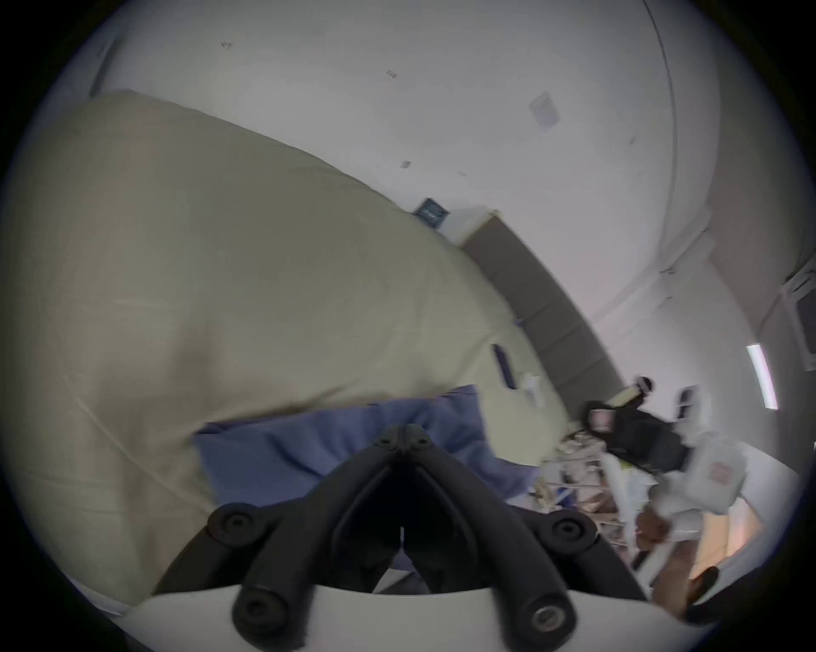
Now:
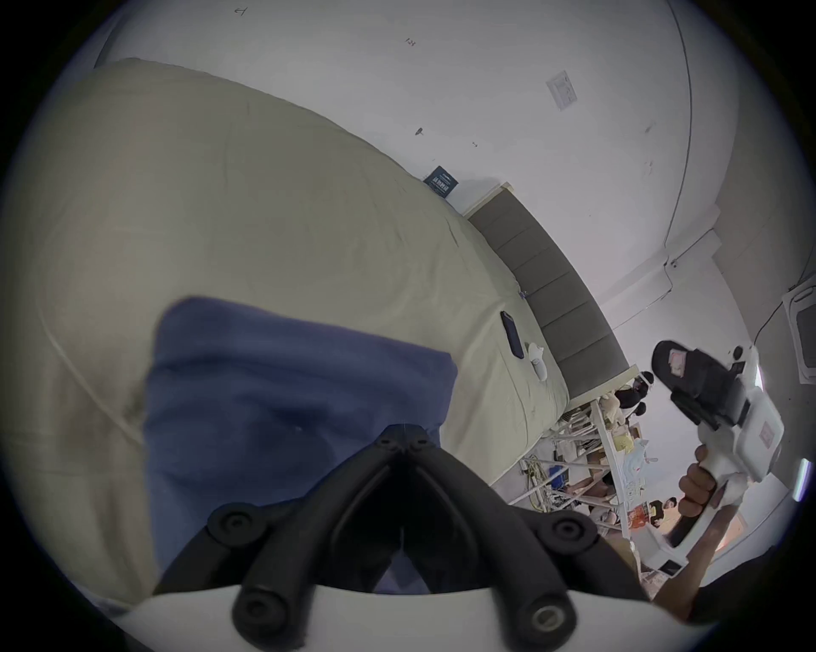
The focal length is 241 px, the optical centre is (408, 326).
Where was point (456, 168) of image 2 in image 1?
[444, 198]
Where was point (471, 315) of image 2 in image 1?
[460, 354]
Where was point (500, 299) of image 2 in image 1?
[492, 332]
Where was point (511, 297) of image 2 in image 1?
[504, 327]
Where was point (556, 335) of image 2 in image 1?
[552, 358]
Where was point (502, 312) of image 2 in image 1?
[494, 345]
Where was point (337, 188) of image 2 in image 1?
[325, 242]
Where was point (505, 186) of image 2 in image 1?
[494, 213]
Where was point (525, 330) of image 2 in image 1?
[519, 359]
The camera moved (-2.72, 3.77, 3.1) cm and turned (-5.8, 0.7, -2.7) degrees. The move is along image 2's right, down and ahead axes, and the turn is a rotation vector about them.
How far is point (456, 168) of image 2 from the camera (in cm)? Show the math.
In image 1: (444, 198)
Lens distortion: too large to triangulate
Depth by eye ≈ 109.1 cm
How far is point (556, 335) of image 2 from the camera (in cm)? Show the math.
In image 1: (552, 358)
Lens distortion: too large to triangulate
Depth by eye ≈ 89.3 cm
